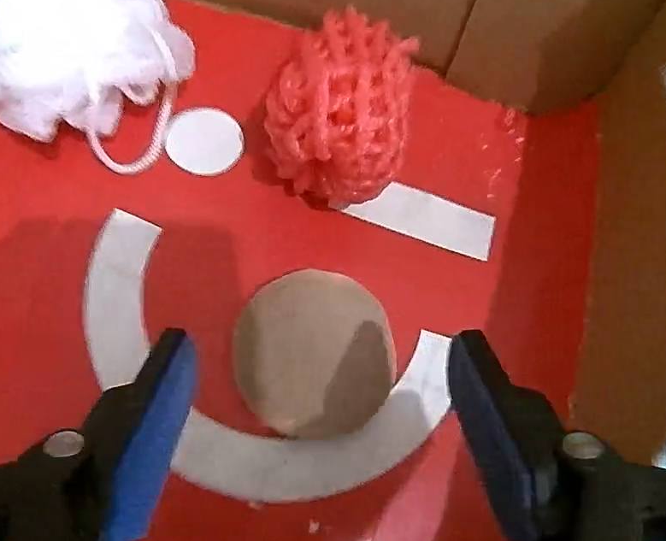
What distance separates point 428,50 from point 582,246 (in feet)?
0.358

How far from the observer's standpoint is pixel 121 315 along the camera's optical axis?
0.553ft

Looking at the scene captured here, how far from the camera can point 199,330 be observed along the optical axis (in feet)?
0.566

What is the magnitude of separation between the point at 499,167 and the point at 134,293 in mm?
156

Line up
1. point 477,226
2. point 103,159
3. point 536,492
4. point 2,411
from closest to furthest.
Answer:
point 536,492 → point 2,411 → point 103,159 → point 477,226

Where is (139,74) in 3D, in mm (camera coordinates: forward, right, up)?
(167, -68, 67)

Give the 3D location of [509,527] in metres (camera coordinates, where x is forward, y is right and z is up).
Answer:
(0.078, 0.029, -0.044)

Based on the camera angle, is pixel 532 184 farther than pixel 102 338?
Yes

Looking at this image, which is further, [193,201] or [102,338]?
[193,201]

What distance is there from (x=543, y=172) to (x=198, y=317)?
152 mm

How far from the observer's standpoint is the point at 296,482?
158mm

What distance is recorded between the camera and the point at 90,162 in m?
0.189

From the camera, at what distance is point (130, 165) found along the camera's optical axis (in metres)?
0.191

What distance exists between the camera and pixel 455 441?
0.170m

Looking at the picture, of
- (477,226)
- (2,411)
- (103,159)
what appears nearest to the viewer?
(2,411)

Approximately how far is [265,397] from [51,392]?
7.2 cm

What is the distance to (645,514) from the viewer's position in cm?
6.8

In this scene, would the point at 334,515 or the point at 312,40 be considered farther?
the point at 312,40

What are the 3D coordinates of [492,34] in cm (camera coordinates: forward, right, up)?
(19.7, 6.7, 9.7)

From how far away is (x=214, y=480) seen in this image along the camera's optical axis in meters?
0.154

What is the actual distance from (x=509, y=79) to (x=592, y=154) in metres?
0.050

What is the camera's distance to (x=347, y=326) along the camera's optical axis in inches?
6.69

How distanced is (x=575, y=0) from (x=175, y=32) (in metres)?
0.155
